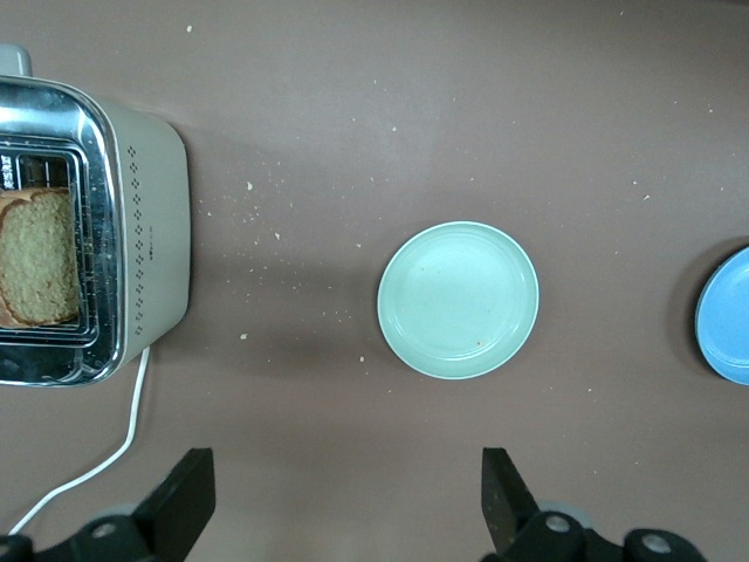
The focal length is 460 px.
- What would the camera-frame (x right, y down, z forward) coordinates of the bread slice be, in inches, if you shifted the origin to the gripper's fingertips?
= [-9.8, -3.7, 7.1]
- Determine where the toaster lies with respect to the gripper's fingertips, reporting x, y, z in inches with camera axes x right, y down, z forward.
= [-7.7, -6.4, 7.7]
